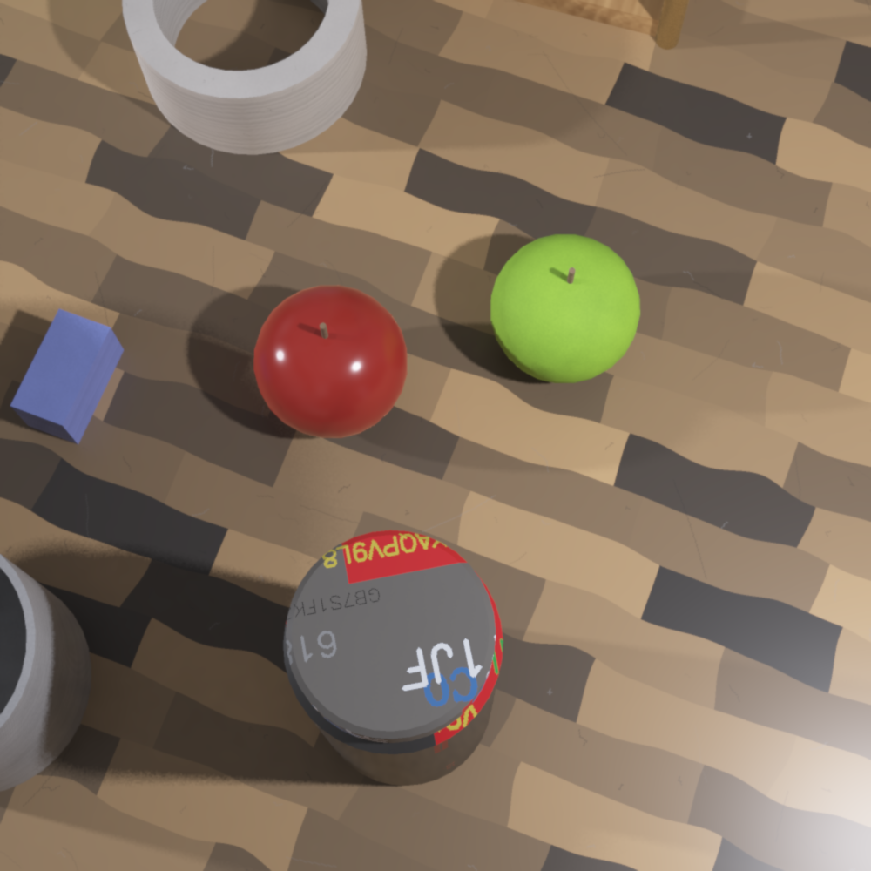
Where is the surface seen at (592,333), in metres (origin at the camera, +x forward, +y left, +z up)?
(0.567, -0.062, 0.040)

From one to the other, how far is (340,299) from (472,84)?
14.8 centimetres

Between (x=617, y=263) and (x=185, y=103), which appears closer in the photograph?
(x=617, y=263)

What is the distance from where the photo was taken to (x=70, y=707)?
554 millimetres

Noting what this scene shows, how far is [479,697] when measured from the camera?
43.9 centimetres

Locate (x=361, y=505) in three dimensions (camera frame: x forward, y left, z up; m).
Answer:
(0.598, 0.031, -0.029)

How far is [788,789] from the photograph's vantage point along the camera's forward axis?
1.843ft

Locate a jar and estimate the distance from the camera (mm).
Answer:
(395,655), 426 mm

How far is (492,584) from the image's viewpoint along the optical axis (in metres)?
0.588

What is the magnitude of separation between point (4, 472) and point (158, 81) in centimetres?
17.8

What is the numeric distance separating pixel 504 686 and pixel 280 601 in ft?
0.318

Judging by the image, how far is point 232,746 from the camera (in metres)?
0.569

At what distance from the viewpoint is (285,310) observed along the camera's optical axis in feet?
1.873

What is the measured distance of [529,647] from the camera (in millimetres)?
580

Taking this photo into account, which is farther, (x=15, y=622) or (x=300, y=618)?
(x=15, y=622)

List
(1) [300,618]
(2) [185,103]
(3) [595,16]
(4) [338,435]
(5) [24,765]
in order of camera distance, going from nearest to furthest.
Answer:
(1) [300,618], (5) [24,765], (4) [338,435], (2) [185,103], (3) [595,16]

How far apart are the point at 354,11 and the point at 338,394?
0.568 ft

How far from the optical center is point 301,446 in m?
0.606
